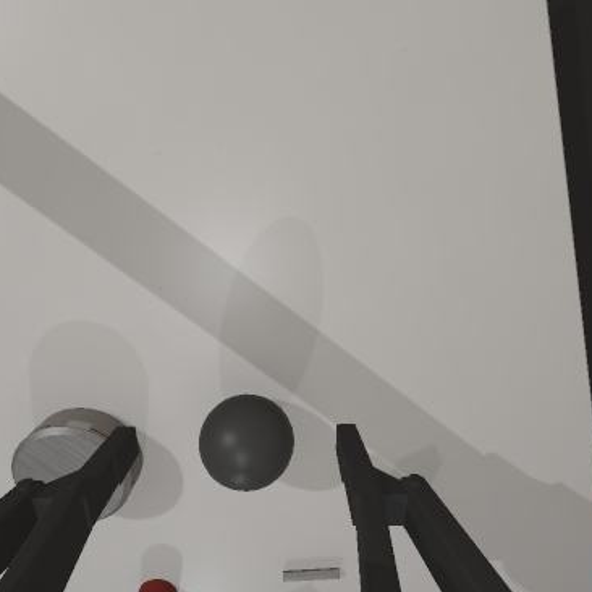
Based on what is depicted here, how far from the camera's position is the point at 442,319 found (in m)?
0.290

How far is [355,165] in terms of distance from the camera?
0.871 feet

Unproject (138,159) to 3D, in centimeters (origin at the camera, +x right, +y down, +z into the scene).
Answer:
(-9.8, -8.3, 25.9)

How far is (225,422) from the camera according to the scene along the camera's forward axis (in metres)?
0.246

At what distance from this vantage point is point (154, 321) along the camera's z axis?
282 millimetres

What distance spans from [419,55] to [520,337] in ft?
0.649

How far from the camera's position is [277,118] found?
0.846 feet

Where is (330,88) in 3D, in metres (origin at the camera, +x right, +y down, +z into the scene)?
(0.020, -0.121, 0.255)

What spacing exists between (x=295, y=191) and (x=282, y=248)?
0.036 metres

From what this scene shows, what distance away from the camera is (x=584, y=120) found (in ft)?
1.354

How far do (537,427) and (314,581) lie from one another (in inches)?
9.55

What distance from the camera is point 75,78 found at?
24.9 centimetres

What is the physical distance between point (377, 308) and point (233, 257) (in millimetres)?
107

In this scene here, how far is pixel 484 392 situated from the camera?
1.000ft
